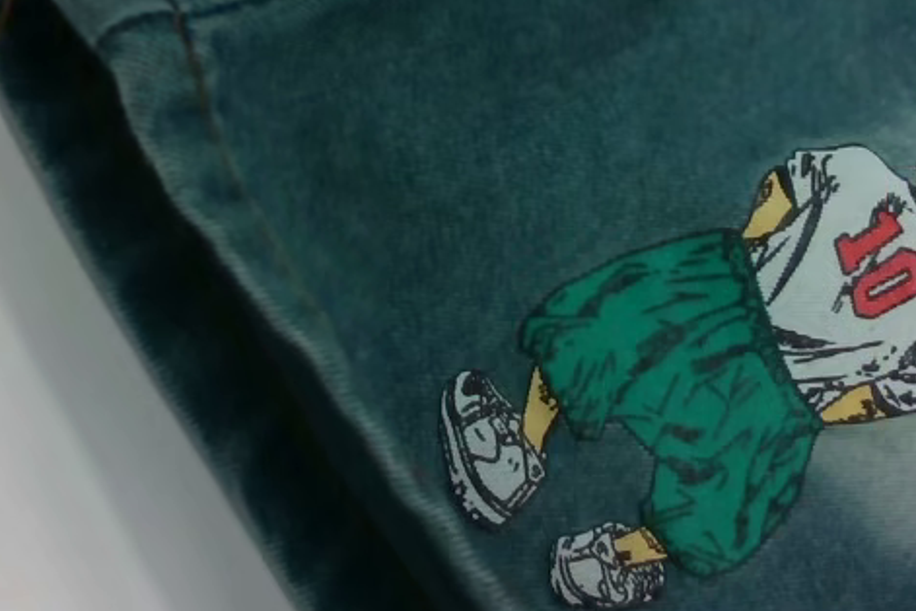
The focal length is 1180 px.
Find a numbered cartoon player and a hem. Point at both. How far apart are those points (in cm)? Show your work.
Numbered cartoon player: pixel (738, 351), depth ≈ 24.1 cm
Hem: pixel (133, 119), depth ≈ 18.3 cm
Offset across the image ≈ 11.9 cm
Depth offset = 24.1 - 18.3 = 5.8 cm
Total distance = √(offset across the image² + depth offset²) = √(11.9² + 5.8²) = 13.2 cm
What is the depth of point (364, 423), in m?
0.188
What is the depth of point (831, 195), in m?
0.267
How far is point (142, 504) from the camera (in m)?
0.176
